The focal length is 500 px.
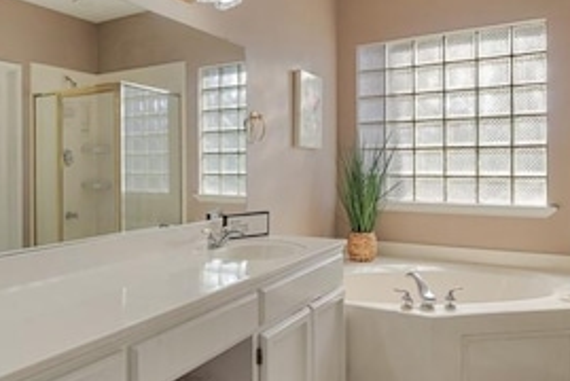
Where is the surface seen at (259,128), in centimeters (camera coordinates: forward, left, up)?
(256, 16, 32)

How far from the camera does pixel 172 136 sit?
207 cm

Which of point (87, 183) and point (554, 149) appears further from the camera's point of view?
point (554, 149)

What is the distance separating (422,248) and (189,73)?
6.80 ft

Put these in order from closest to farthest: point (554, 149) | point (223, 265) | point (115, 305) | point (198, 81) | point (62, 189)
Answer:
point (115, 305), point (62, 189), point (223, 265), point (198, 81), point (554, 149)

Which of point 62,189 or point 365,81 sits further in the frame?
point 365,81

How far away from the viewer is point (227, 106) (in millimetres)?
2339

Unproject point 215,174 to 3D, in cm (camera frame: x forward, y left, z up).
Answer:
(228, 35, 8)

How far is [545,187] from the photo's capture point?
3.30m

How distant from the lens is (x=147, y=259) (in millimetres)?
1826

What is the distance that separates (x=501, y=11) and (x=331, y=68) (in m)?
1.01

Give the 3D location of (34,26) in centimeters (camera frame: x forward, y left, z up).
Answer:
(139, 77, 50)

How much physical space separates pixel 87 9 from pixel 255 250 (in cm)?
117

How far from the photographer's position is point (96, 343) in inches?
37.7

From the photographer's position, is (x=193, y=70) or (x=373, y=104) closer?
(x=193, y=70)

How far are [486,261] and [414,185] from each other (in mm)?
614

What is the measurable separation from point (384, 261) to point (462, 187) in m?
0.67

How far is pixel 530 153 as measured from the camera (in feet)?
11.0

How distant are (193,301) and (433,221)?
98.2 inches

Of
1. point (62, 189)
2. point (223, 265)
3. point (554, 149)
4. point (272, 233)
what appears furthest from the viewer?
point (554, 149)

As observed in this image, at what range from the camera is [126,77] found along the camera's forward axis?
5.85ft

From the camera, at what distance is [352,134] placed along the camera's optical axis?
3631 mm

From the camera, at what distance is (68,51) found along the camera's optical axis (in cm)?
153
